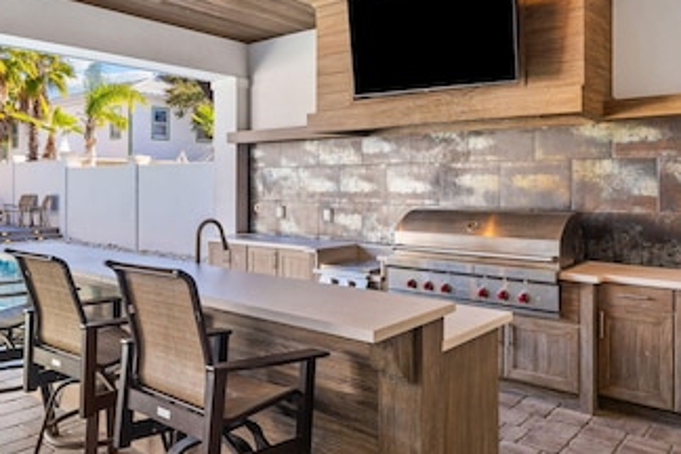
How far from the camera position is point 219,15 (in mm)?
5226

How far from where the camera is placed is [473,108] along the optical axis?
3891 mm

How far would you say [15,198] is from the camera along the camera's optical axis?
14.6 meters

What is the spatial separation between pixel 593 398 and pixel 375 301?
216 cm

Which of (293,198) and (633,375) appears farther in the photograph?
(293,198)

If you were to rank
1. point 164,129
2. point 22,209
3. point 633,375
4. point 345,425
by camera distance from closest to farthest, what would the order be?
point 345,425
point 633,375
point 22,209
point 164,129

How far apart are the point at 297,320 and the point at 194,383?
14.2 inches

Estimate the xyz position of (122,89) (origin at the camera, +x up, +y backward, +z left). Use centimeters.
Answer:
(306, -1267, 479)

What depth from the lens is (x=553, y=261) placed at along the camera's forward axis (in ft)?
12.2

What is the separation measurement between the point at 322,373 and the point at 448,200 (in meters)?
2.78

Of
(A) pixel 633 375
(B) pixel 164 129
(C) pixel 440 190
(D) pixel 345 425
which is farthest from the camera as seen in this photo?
(B) pixel 164 129

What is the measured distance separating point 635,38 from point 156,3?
3.76 m

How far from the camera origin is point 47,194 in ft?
43.8

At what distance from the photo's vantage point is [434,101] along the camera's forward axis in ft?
13.4

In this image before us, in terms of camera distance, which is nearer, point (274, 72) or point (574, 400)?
point (574, 400)

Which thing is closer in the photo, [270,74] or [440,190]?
[440,190]

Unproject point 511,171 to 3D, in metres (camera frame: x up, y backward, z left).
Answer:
(0.44, -4.43, -1.30)

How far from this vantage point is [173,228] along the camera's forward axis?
8.56 meters

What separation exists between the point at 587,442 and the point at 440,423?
1643 millimetres

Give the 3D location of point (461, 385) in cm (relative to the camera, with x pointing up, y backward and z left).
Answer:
(-58, -221, -45)

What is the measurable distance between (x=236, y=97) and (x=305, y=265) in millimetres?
2320

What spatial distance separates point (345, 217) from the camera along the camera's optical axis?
550 cm

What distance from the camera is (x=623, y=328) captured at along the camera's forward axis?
3.54m
